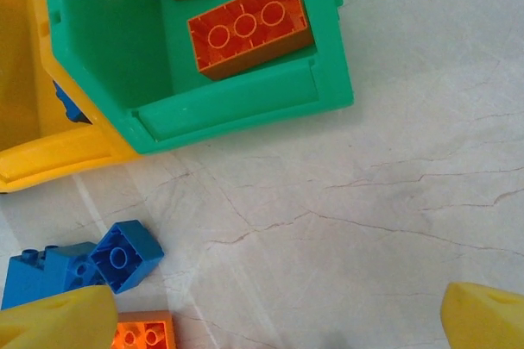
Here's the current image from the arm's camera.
With scissors working up from the picture's bottom, which of the orange brick seen at <142, 341> or the orange lego seen at <249, 25> do they reach first?
A) the orange lego
B) the orange brick
B
Were this image turned on its side clockwise, would the orange lego seen at <249, 25> be shown below or above the blue brick seen at <126, 255>?
A) below
B) above
A
To put a marker next to the orange lego seen at <249, 25> on the side nearest the orange brick seen at <142, 341>, should it go on the right or left of the orange lego seen at <249, 25> in the photo?
A) right
B) left
B
If y coordinates were measured upward from the bottom edge of the photo, which of the orange brick seen at <142, 341> or the orange lego seen at <249, 25> would have the larger y?
A) the orange lego
B) the orange brick
A
